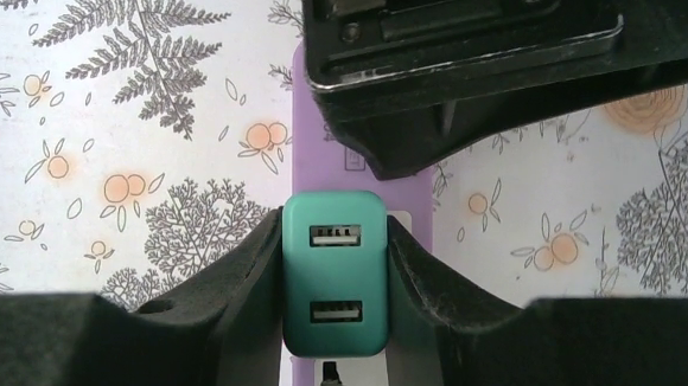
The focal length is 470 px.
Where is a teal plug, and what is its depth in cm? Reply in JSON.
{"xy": [336, 290], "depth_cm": 11.9}
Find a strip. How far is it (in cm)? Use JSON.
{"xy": [318, 159], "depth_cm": 16.2}
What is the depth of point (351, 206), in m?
0.124
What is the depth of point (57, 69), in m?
0.184
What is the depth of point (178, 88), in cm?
18.7
